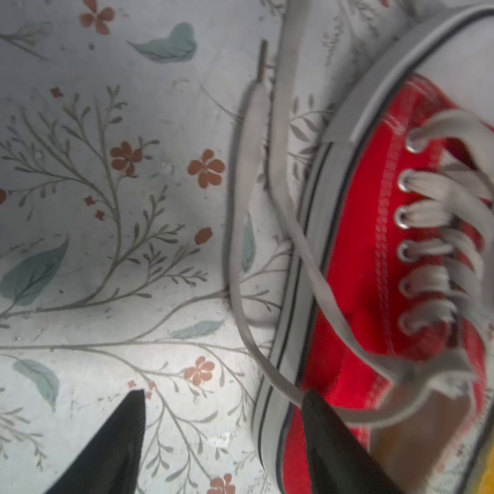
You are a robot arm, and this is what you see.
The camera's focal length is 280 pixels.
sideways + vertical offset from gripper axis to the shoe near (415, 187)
right: 9.0 centimetres, up: 5.3 centimetres
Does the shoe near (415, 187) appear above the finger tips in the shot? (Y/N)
Y
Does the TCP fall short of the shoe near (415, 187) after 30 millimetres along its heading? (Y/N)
Y
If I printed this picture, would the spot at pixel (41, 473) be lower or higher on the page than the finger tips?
lower
